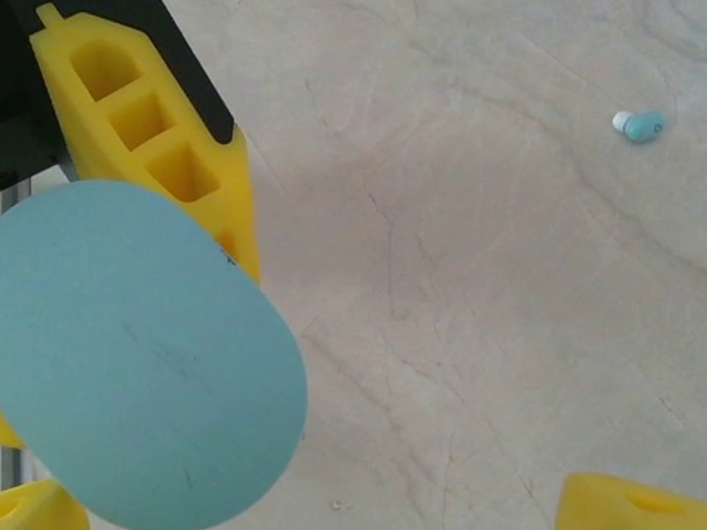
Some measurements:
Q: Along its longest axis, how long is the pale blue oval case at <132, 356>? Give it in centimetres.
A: 5.7 centimeters
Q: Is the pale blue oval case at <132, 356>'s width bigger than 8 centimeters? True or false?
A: false
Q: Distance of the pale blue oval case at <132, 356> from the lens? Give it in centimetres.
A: 8.6 centimeters
